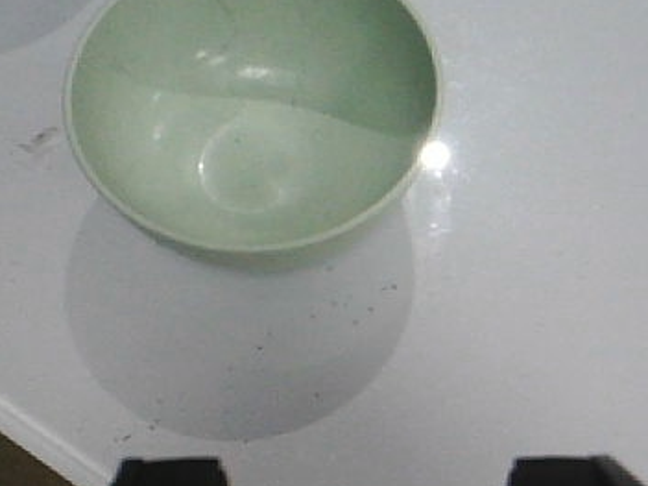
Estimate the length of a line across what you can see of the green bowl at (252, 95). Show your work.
True size ~ 12.8 cm
Edges: (67, 98), (436, 98)
Apparent size = 436 - 67 = 369 px
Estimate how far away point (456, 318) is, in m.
0.355
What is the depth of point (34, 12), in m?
0.414
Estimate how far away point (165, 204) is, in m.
0.350
